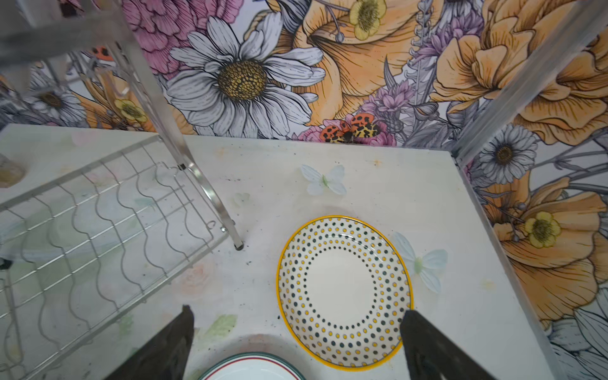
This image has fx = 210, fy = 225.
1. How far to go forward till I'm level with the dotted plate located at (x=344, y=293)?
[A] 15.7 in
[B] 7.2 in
B
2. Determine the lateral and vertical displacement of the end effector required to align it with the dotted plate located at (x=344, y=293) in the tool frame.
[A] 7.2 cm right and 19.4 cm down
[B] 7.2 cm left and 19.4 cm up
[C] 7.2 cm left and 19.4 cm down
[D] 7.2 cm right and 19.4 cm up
A
